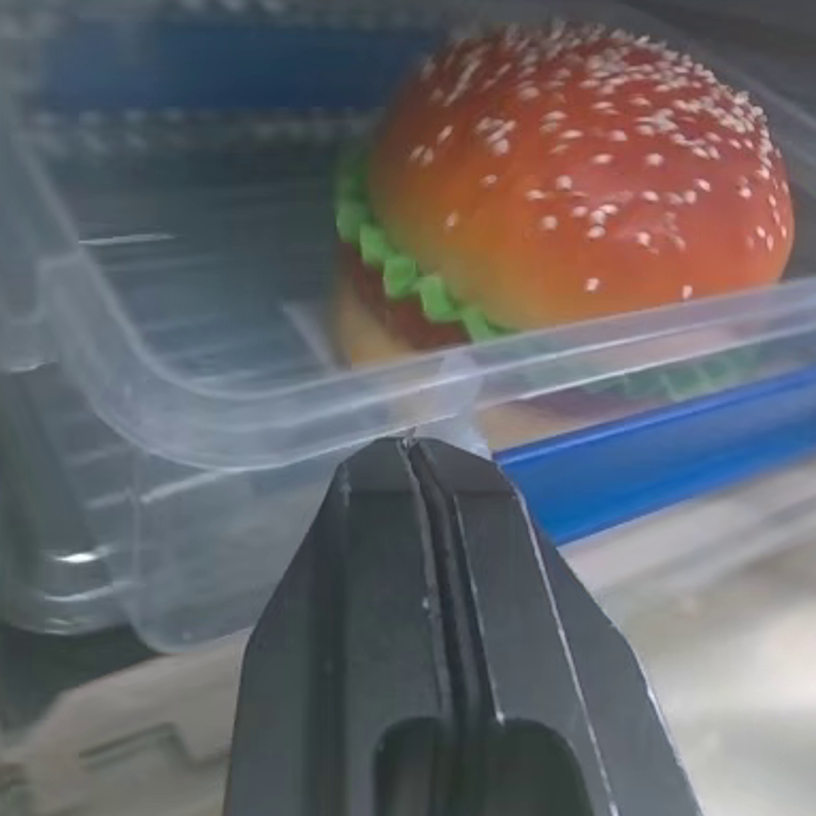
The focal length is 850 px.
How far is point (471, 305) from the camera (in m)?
0.175
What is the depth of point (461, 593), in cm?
6.8
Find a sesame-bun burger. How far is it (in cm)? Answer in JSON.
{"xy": [561, 173], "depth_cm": 16.2}
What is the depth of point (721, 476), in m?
0.153
